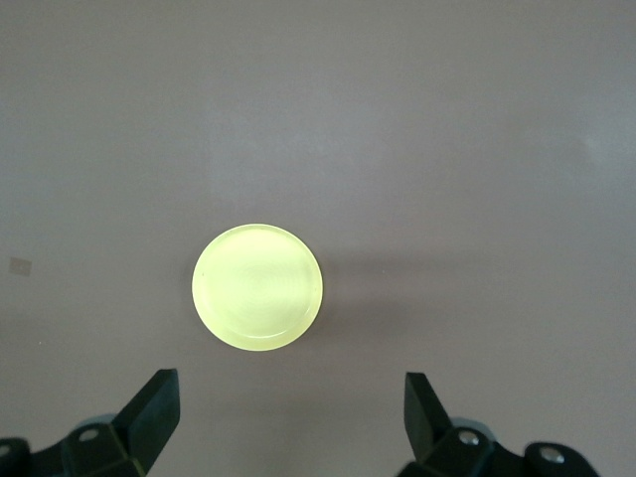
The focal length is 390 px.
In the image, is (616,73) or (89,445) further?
(616,73)

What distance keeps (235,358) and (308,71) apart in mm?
430

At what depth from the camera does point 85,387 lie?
574 mm

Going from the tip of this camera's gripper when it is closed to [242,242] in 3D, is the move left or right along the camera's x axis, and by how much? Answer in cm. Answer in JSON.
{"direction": "left", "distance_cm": 10.1}

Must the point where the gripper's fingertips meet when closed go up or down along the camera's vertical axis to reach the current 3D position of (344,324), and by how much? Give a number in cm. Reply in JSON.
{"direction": "down", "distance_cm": 6.6}

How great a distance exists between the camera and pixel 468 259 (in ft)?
1.868

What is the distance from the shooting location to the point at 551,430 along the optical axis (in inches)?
23.72

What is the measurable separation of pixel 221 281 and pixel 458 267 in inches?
13.80

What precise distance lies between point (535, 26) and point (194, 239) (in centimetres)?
56.9

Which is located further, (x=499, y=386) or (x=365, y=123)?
(x=499, y=386)

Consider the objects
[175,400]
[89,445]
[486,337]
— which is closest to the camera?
[89,445]

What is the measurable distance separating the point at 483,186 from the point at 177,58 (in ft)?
1.537

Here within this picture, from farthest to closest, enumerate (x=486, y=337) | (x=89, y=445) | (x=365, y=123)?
(x=486, y=337)
(x=365, y=123)
(x=89, y=445)

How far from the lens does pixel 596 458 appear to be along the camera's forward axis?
60.8 centimetres

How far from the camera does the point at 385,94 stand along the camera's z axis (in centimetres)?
53.9

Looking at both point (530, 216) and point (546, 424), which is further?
point (546, 424)

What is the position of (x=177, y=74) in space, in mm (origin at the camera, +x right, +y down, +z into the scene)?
(-198, -230, 528)

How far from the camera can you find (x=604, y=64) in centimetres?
54.3

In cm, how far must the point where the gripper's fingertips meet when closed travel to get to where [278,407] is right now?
47.0

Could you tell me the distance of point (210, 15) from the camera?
52.0cm

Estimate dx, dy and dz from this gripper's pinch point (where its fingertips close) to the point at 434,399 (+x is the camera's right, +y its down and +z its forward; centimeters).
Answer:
(4.8, -0.7, -3.8)

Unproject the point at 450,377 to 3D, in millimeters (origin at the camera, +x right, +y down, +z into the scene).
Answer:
(200, 211, 588)

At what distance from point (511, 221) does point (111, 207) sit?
58.0 cm

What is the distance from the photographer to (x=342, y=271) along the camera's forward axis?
566mm

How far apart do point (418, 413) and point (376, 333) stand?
463 mm

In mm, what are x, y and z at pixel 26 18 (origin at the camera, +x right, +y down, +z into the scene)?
(-396, -298, 514)

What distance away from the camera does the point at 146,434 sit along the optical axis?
121 millimetres
